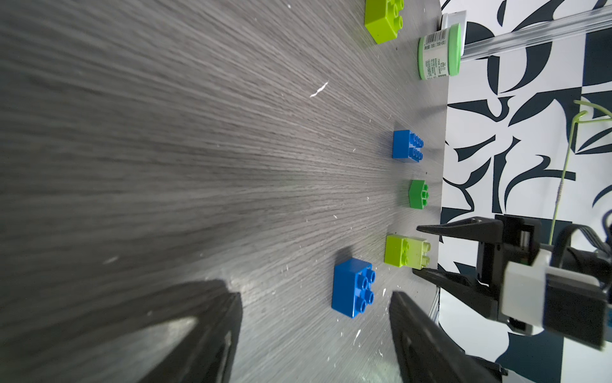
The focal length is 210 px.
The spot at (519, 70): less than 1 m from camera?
Yes.
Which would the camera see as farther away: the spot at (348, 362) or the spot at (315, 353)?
spot at (348, 362)
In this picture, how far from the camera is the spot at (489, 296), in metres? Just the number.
0.209
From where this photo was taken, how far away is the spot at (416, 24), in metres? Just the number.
0.324
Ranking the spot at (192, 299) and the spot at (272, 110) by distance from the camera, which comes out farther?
spot at (272, 110)
